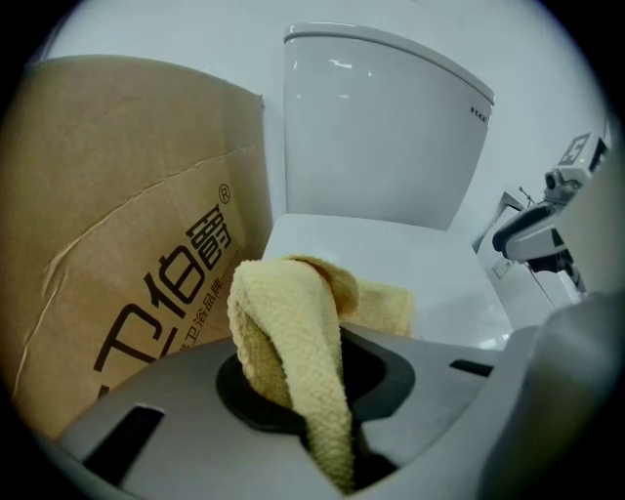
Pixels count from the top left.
true distance the spot at x=302, y=142 to the spot at x=227, y=126 - 133 millimeters
the spot at x=251, y=239 depth value - 338 millimeters
direct distance the spot at x=271, y=254–the spot at x=299, y=159 - 150 millimeters
the spot at x=219, y=242 ↔ the spot at x=251, y=239 distance - 118 millimeters
the spot at x=227, y=126 camera distance - 180 millimeters
